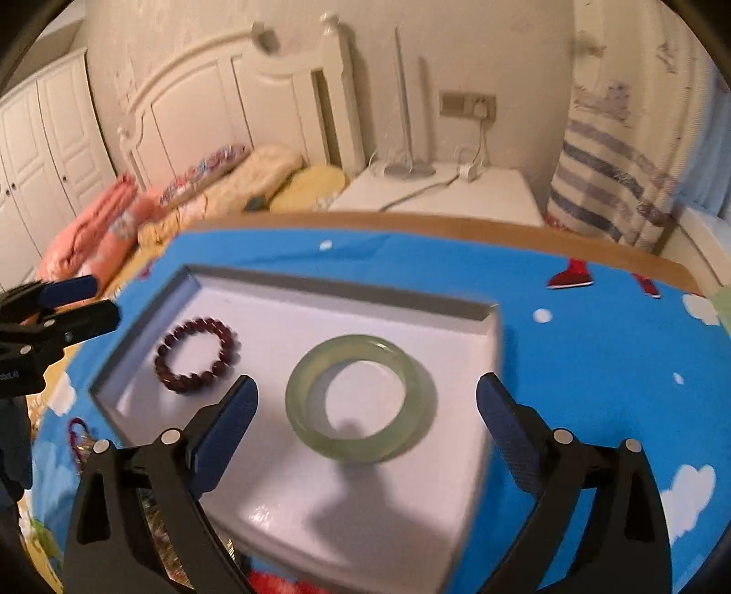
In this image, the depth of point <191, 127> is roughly 91 centimetres.
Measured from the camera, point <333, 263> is 25 centimetres away.
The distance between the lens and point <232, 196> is 70 centimetres.
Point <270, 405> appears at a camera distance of 16 centimetres.
